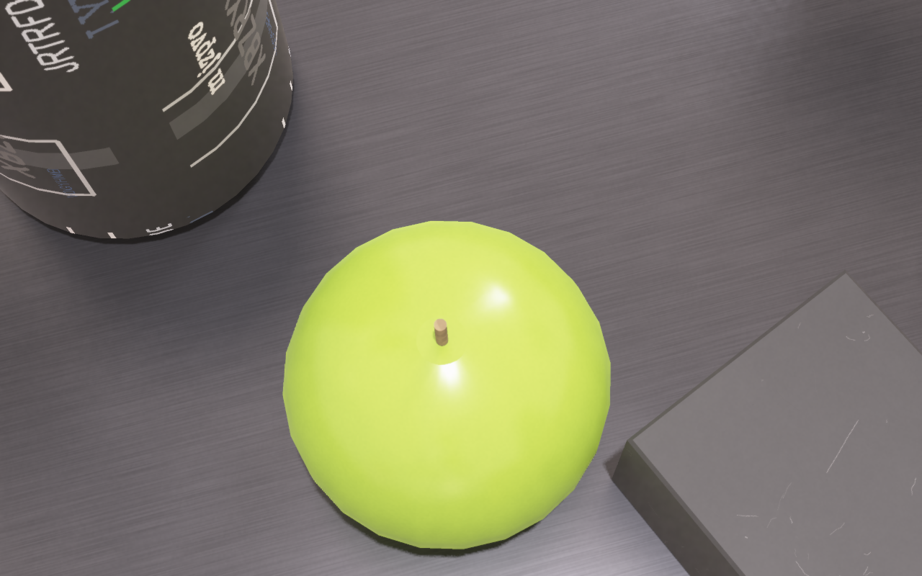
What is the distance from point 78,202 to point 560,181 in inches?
4.69

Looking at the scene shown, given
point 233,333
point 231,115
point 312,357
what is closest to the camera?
point 312,357

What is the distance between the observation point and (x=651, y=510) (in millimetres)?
321

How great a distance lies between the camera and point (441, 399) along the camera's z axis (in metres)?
0.279

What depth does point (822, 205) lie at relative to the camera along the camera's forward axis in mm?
359

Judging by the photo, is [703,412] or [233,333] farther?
[233,333]

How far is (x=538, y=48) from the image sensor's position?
376mm

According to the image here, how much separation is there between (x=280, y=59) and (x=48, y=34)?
0.302 feet

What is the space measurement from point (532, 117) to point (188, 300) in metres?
0.100

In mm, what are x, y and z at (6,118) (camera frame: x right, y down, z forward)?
(-93, -35, 291)

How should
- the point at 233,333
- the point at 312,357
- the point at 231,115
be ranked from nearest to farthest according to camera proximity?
the point at 312,357 < the point at 231,115 < the point at 233,333

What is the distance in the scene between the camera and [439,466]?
0.280 meters

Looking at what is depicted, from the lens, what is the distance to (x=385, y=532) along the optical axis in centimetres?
29.9

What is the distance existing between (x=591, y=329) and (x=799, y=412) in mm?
47

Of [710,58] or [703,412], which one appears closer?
[703,412]

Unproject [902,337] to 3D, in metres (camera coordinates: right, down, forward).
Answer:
(0.094, 0.010, 0.303)

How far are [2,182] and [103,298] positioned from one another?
1.49 inches

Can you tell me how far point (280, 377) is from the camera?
1.141 ft

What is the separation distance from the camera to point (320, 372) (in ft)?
0.947

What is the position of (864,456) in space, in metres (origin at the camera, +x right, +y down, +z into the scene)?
(0.083, 0.035, 0.295)

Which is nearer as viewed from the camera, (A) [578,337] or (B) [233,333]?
(A) [578,337]

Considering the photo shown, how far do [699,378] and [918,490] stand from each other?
6.7 cm

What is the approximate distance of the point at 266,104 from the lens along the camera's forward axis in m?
0.343
